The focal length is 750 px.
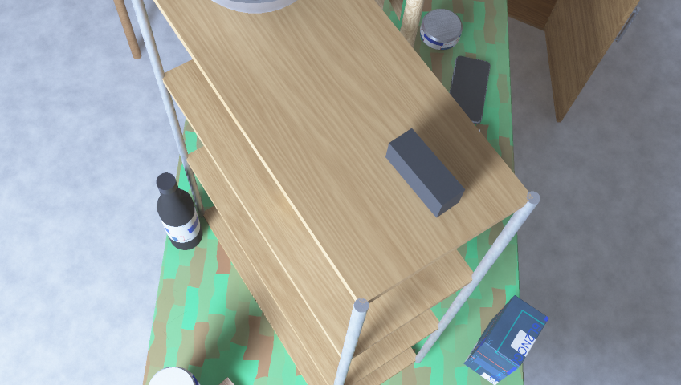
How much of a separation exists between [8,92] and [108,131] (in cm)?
35.6

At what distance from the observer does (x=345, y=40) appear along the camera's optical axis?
0.72 metres

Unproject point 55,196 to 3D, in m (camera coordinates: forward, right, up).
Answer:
(2.248, -0.853, -0.013)

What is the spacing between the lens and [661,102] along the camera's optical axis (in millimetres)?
2498

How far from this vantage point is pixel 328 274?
2.832 ft

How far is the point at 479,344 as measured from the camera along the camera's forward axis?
4.008 feet

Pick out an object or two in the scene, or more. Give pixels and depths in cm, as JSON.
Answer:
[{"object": "block", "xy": [424, 172], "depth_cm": 63.7}, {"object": "bottle", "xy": [177, 213], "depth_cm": 122.1}, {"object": "phone", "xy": [470, 86], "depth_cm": 152.3}, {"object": "can", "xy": [441, 29], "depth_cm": 154.4}]

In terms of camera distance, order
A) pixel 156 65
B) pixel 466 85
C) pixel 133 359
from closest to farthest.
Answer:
pixel 156 65 < pixel 466 85 < pixel 133 359

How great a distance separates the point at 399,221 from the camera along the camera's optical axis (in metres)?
0.65

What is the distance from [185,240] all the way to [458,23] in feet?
2.34

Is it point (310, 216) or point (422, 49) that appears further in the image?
point (422, 49)

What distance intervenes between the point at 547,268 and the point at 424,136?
1.67 metres

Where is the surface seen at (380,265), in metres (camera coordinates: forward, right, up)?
(0.630, 0.033, -0.061)

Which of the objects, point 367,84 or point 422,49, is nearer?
point 367,84

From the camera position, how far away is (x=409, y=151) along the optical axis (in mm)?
644

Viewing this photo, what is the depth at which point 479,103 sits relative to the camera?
1.51 m

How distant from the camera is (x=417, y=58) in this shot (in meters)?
0.72

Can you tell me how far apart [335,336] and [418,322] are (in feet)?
0.90
